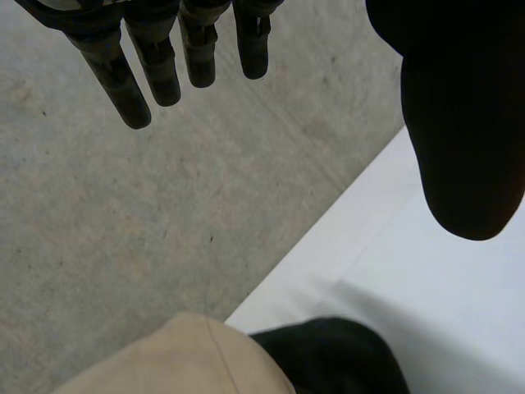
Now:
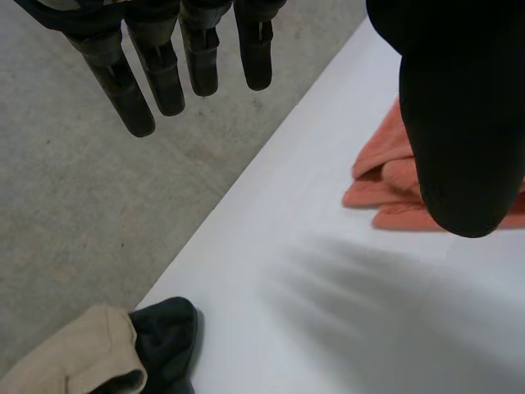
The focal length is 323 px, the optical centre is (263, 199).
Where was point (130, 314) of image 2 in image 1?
[249, 338]
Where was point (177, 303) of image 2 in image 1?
[347, 328]
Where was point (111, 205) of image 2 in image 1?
[204, 184]
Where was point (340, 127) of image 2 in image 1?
out of view
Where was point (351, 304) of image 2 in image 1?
out of view
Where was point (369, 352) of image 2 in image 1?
out of view
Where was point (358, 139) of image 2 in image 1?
out of view
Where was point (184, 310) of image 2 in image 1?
[369, 345]
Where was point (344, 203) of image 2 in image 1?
out of view
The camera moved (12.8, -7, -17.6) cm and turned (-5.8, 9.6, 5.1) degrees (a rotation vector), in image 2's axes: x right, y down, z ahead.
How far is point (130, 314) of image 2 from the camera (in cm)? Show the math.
Match in image 1: (249, 338)
Lens distortion: small
Corrected for the turn = (249, 338) rotated by (5.8, -9.6, -5.1) degrees = (206, 306)
Disparity in x = 206 - 130 = 76 px
Pixels from centre = 206 - 263 = -57 px
Depth = (focal length · move right - pixels from centre · move ahead) / disparity = (323 · 12.8 - (-57) · (-17.6)) / 76 = (4134.4 - 1003.2) / 76 = 3131.2 / 76 = 41.2 cm
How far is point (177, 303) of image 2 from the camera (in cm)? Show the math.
Match in image 1: (347, 328)
Lens distortion: small
Corrected for the turn = (347, 328) rotated by (5.8, -9.6, -5.1) degrees = (298, 283)
Disparity in x = 298 - 177 = 121 px
Pixels from centre = 298 - 263 = 35 px
Depth = (focal length · move right - pixels from centre · move ahead) / disparity = (323 · 12.8 - 35 · (-17.6)) / 121 = (4134.4 - (-616)) / 121 = 4750.4 / 121 = 39.3 cm
